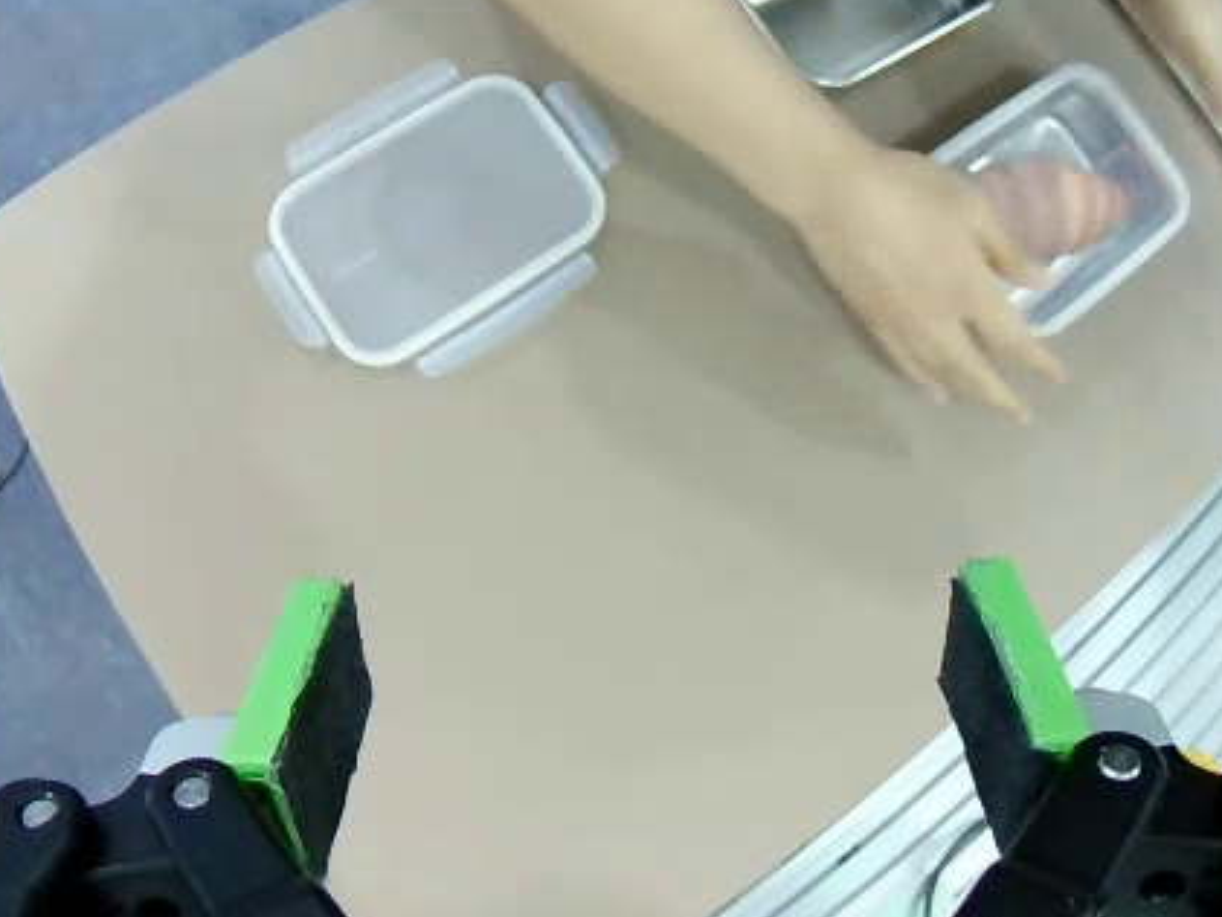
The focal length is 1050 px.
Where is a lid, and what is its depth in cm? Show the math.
Position in the image: (433, 219)
Edges: (305, 297), (569, 139)
Span in the image = sqrt((569 - 305)**2 + (297 - 139)**2) = 308 px
Real span ~ 18.8 cm
Depth = focal length * real span / span in the image = 1050 * 18.8 / 308 = 64.1 cm
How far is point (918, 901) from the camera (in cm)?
67.1
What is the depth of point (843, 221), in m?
0.542
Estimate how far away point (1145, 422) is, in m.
0.669
